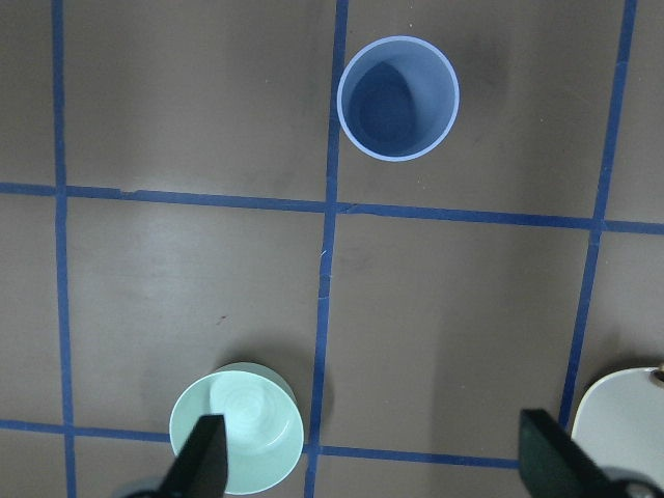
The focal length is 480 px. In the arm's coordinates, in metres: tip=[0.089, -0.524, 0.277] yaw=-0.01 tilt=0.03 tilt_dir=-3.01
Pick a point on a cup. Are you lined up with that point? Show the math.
Cup: at (397, 93)
Spot straight below the gripper: (358, 276)
Offset right in the image ≈ 0.036 m
Offset up in the image ≈ 0.158 m
Image right, in the arm's axes = (cos(yaw), sin(yaw)) = (cos(-0.01), sin(-0.01)) = (1.000, -0.010)
Image up, in the arm's axes = (-sin(yaw), cos(yaw)) = (0.010, 1.000)
Move = offset right * image right + offset up * image up = 0.036 * (1.000, -0.010) + 0.158 * (0.010, 1.000) = (0.038, 0.158) m
Goal = tip + move = (0.089, -0.524) + (0.038, 0.158) = (0.127, -0.366) m
Length of the move = sqrt(0.038^2 + 0.158^2) = 0.163 m
Lined up (within 0.02 m)? 0.163 >= 0.02, so no
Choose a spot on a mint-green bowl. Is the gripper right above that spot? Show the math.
Mint-green bowl: at (254, 399)
Spot straight below the gripper: (358, 276)
Offset right in the image ≈ -0.102 m
Offset up in the image ≈ -0.121 m
Image right, in the arm's axes = (cos(yaw), sin(yaw)) = (cos(-0.01), sin(-0.01)) = (1.000, -0.010)
Image up, in the arm's axes = (-sin(yaw), cos(yaw)) = (0.010, 1.000)
Move = offset right * image right + offset up * image up = -0.102 * (1.000, -0.010) + (-0.121) * (0.010, 1.000) = (-0.103, -0.120) m
Goal = tip + move = (0.089, -0.524) + (-0.103, -0.120) = (-0.014, -0.644) m
Length of the move = sqrt((-0.103)^2 + (-0.120)^2) = 0.158 m
Lined up (within 0.02 m)? 0.158 >= 0.02, so no
